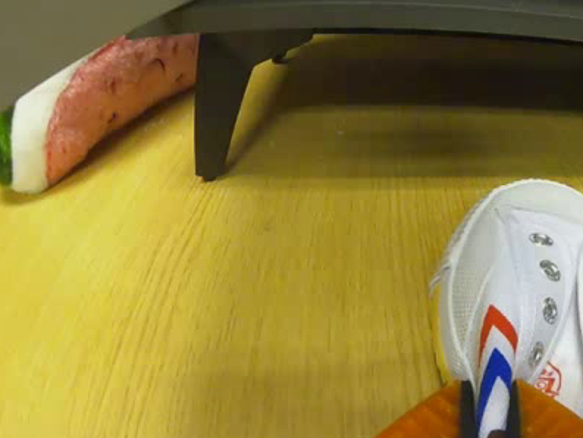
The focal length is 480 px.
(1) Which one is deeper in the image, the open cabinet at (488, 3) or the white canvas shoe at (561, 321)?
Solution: The open cabinet is the more distant one.
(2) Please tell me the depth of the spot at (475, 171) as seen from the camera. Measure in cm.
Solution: Looks like 28.7 cm.
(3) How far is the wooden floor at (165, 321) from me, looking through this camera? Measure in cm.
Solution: 22.4 cm.
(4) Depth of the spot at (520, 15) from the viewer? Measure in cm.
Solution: It's 18.9 cm away.
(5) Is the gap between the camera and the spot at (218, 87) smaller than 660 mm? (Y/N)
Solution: Y
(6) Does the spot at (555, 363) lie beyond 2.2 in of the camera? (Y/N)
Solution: Y
